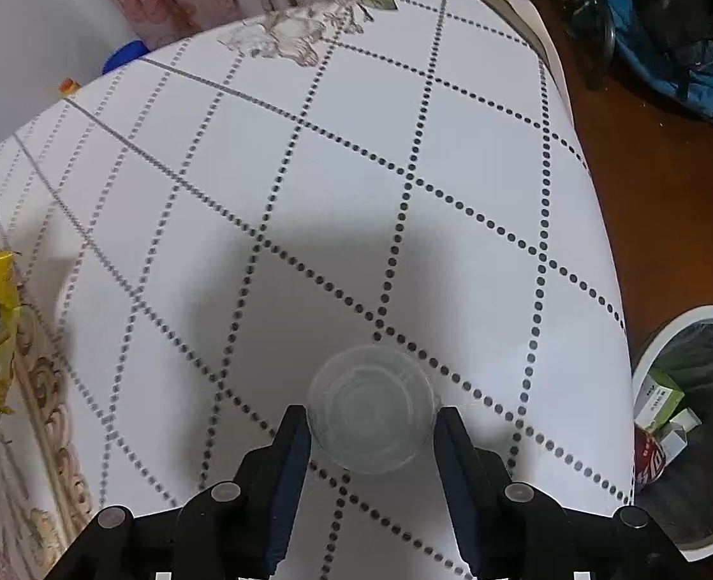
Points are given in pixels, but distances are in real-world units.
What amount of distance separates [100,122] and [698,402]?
682mm

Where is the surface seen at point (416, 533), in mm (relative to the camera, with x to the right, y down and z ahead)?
(21, 88, 121)

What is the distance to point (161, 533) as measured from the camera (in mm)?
65

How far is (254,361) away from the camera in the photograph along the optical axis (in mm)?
150

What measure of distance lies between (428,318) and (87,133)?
266mm

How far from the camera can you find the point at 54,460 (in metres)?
0.155

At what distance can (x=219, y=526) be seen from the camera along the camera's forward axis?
0.213ft

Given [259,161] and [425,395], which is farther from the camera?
[259,161]

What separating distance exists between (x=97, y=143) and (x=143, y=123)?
43mm

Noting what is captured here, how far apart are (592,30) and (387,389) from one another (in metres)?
0.958

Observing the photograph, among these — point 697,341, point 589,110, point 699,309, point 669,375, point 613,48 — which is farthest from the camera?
point 589,110

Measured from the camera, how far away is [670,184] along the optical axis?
56.9 cm

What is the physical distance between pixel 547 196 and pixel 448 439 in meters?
0.108

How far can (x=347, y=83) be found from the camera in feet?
0.595

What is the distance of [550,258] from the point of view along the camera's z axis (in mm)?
140

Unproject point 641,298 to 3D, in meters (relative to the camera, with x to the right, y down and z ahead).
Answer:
(0.475, 0.006, 0.532)

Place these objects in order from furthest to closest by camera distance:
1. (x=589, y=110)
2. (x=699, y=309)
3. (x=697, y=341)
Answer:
(x=589, y=110) → (x=697, y=341) → (x=699, y=309)

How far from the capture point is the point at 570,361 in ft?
0.422

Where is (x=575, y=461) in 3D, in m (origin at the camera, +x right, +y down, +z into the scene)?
(0.080, 0.062, 0.118)

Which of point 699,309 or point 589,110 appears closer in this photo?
point 699,309

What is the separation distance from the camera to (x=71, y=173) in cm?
21.0

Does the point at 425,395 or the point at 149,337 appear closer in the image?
the point at 425,395

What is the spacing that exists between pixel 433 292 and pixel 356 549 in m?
0.101
